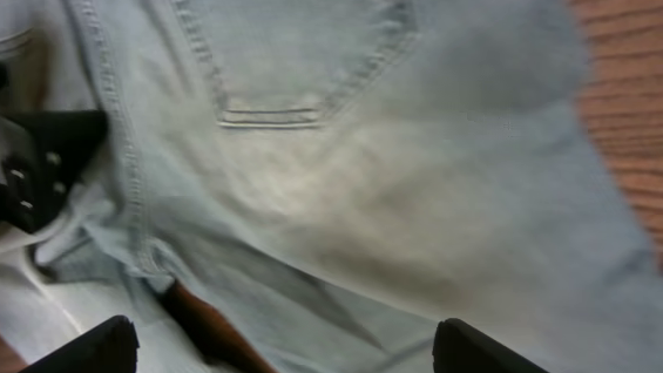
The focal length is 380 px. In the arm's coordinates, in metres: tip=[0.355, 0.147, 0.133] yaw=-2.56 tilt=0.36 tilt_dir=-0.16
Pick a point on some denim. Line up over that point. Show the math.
Denim: at (346, 175)
Spot straight below the gripper: (348, 215)
Offset right in the picture ~ -0.002 m
Offset up in the picture ~ 0.024 m
Picture right, in the arm's axes = (cos(yaw), sin(yaw)) = (cos(-2.56), sin(-2.56)) = (-0.836, -0.549)
Picture up, in the arm's axes = (-sin(yaw), cos(yaw)) = (0.549, -0.836)
Move = offset right * picture right + offset up * picture up = -0.002 * (-0.836, -0.549) + 0.024 * (0.549, -0.836) = (0.015, -0.019) m
Target = tip + move = (0.355, 0.147) + (0.015, -0.019) = (0.370, 0.128) m
Length of the move = sqrt(0.015**2 + (-0.019)**2) = 0.024 m
Lined up already (within 0.02 m)? 0.024 >= 0.02, so no
